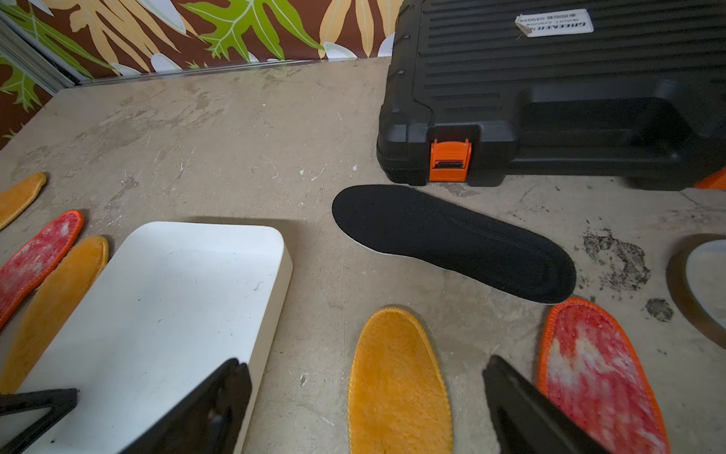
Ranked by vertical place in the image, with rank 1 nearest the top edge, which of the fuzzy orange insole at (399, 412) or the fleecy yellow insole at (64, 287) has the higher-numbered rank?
the fuzzy orange insole
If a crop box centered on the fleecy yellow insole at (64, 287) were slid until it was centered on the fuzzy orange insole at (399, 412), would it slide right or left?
right
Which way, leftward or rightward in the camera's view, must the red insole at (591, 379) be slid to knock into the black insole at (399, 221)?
leftward
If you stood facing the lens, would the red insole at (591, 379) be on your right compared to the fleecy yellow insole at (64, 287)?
no
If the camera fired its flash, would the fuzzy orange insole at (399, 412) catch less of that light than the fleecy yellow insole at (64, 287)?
no
